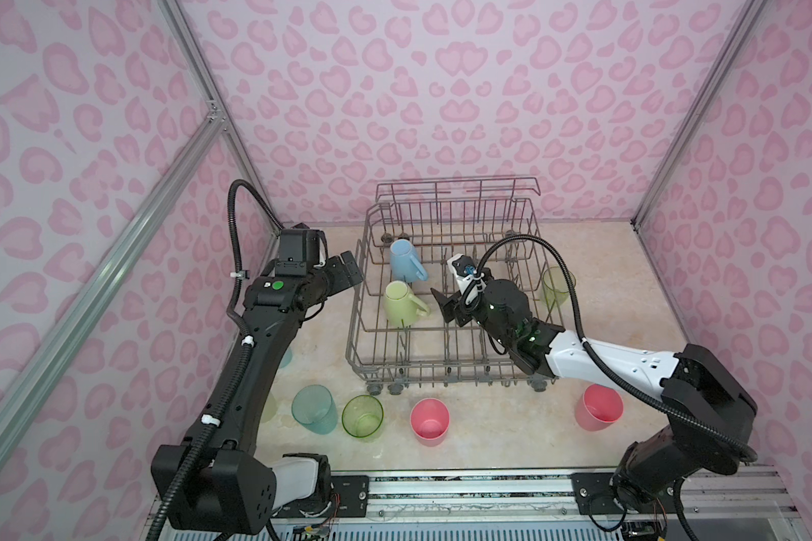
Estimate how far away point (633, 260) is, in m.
1.133
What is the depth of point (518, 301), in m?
0.610
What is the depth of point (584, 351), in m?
0.563
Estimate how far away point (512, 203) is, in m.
1.070
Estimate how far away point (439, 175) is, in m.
1.123
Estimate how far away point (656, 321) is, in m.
1.013
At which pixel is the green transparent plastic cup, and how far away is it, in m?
(363, 415), 0.846 m
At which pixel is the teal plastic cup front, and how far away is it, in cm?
(314, 407), 75.7 cm
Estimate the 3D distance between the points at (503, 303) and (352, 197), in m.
0.732
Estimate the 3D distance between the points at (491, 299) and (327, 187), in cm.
73.7
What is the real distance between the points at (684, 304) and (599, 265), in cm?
24.7
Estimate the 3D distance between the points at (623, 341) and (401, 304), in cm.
57.3
